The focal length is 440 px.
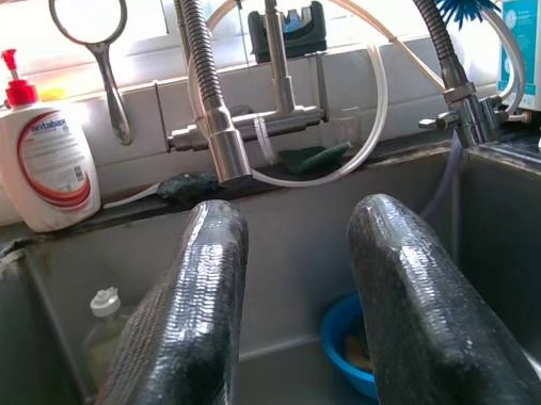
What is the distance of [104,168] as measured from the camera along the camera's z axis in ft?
1.645

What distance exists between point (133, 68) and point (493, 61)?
445 mm

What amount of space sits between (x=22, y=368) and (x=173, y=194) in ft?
0.716

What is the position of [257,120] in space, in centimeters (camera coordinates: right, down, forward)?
(-1.4, -8.6, 44.1)

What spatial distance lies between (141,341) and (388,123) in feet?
1.717

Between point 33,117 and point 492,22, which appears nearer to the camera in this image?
point 492,22

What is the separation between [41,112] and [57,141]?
32mm

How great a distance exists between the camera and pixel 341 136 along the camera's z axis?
507 millimetres

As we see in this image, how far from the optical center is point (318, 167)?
0.484m

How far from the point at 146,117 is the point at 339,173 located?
0.234 meters

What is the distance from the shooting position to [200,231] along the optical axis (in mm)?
81

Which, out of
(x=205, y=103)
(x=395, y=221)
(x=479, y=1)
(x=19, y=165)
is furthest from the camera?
(x=19, y=165)

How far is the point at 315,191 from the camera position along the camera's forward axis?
48.8 cm

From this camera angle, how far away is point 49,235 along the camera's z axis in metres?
0.450

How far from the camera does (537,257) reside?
1.353 ft

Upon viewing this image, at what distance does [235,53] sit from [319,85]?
0.360 feet

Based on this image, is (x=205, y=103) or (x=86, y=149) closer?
(x=205, y=103)

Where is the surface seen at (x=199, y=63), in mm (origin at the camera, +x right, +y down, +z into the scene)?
(-48, -93, 279)

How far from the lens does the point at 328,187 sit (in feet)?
1.606

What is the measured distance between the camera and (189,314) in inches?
2.41

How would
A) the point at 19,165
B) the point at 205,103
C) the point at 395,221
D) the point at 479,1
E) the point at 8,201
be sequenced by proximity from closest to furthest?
the point at 395,221, the point at 205,103, the point at 479,1, the point at 19,165, the point at 8,201

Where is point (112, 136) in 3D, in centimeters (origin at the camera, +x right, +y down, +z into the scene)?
(-18.7, -7.8, 49.4)

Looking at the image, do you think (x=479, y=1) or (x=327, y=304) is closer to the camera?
(x=479, y=1)
